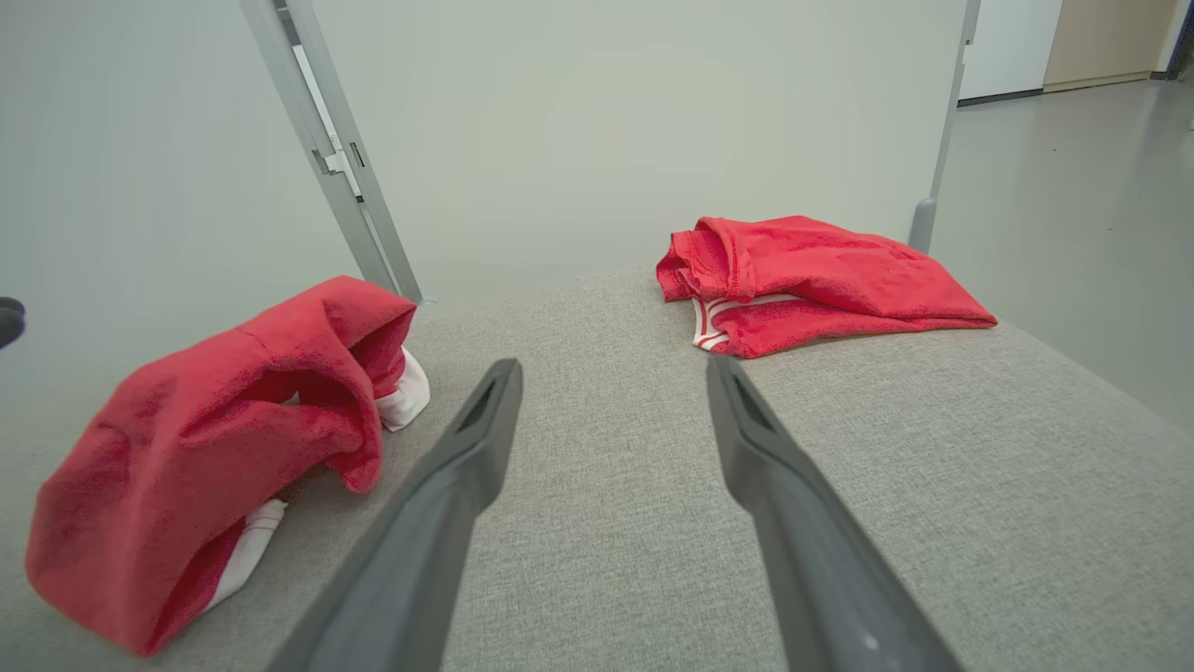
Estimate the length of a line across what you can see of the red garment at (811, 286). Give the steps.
True size: about 21.9 cm
Edge pixels: (662, 288), (959, 285)
Apparent size = sqrt((959 - 662)^2 + (288 - 285)^2) = 297 px
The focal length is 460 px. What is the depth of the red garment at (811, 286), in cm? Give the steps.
Depth = focal length * true size / apparent size = 460 * 21.9 / 297 = 33.9 cm
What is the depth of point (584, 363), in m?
0.33
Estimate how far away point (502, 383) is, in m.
0.10
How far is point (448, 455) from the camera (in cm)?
7.9
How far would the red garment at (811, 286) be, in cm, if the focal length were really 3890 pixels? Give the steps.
Depth = focal length * true size / apparent size = 3890 * 21.9 / 297 = 286.8 cm
